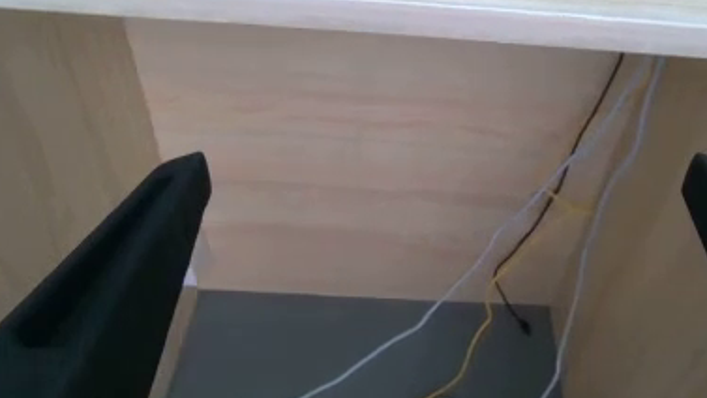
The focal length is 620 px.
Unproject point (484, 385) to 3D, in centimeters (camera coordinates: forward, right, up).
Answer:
(116.2, 25.0, -35.9)

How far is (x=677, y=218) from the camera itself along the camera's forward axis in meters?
0.761

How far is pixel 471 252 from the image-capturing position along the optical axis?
3.838ft

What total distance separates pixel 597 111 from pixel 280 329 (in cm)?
72.4

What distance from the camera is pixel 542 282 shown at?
1208mm

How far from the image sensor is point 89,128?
0.820m

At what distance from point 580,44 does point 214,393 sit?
1.024m

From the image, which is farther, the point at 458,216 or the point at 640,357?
the point at 458,216

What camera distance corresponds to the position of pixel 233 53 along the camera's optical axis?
90.4 cm

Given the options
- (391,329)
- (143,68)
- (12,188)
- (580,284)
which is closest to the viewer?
(12,188)

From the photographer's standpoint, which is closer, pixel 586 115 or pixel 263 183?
pixel 586 115

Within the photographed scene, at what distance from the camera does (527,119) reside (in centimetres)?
93.5

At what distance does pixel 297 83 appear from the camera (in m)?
0.932

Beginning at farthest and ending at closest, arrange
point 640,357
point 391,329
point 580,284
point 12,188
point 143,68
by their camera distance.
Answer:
point 391,329
point 580,284
point 143,68
point 640,357
point 12,188

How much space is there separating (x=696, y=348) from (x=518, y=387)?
499 millimetres

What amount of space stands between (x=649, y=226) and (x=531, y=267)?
0.363m

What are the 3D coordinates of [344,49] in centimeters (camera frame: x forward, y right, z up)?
(88.2, -1.3, 21.0)

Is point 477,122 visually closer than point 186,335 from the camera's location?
Yes

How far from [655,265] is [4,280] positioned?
78.5 cm

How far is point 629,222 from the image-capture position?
2.932 ft

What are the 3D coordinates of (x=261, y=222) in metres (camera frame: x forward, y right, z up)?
(1.164, -0.170, -0.046)

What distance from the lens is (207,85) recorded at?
950 mm

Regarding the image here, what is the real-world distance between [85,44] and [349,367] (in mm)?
726
